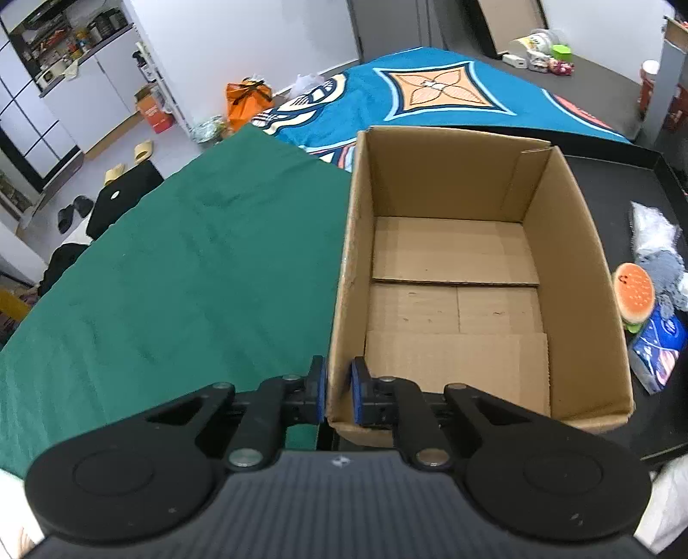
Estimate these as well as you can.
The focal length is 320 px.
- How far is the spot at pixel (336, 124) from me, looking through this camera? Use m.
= 0.389
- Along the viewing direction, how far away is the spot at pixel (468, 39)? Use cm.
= 50.2
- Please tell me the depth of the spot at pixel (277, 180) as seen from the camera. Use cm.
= 36.0
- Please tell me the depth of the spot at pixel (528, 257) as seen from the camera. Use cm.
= 22.9
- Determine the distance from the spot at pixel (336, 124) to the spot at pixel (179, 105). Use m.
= 1.125
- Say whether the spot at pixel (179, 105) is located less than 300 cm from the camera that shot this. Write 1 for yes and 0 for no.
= 1
